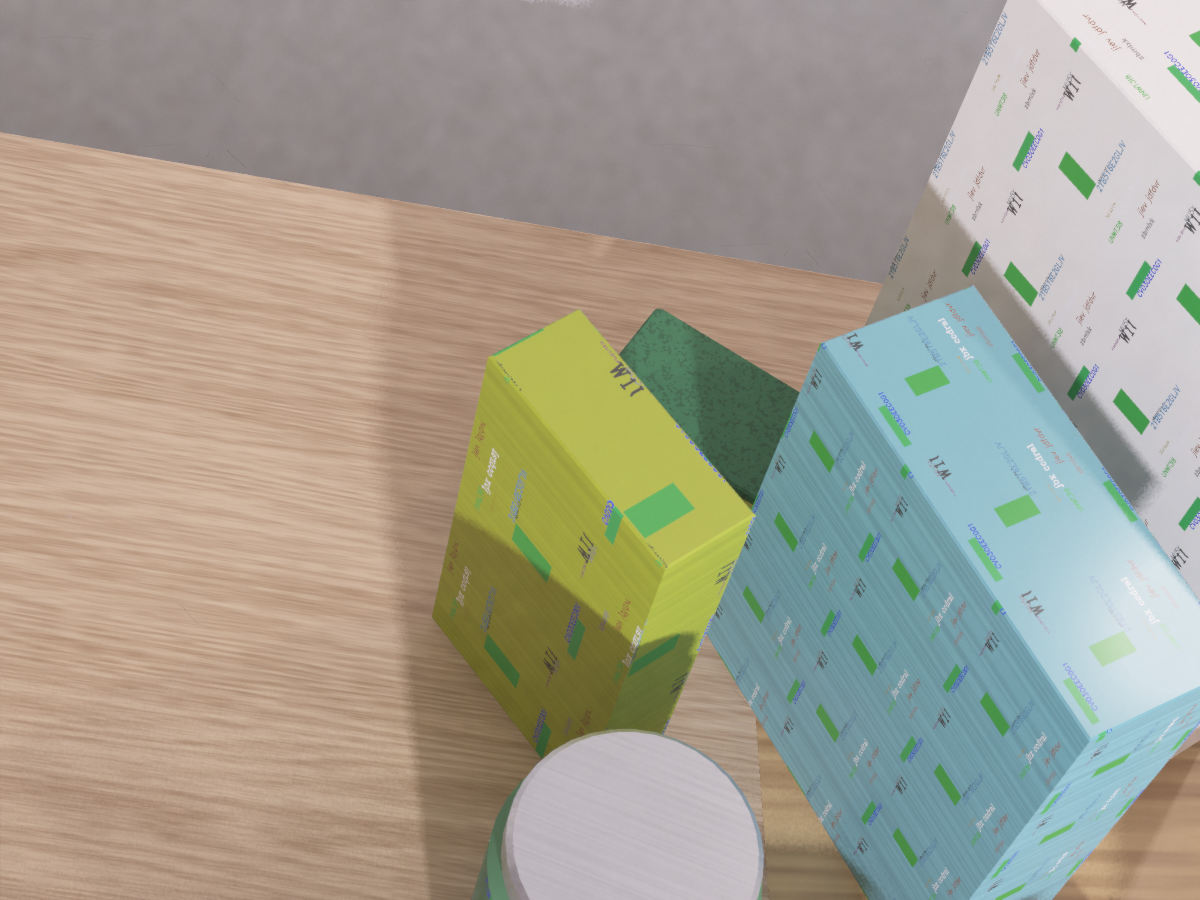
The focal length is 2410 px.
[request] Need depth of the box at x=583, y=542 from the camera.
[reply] ~79.7 centimetres
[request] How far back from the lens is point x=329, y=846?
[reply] ~88.4 centimetres
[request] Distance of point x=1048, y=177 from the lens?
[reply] ~82.0 centimetres
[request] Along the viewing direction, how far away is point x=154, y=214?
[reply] ~102.4 centimetres
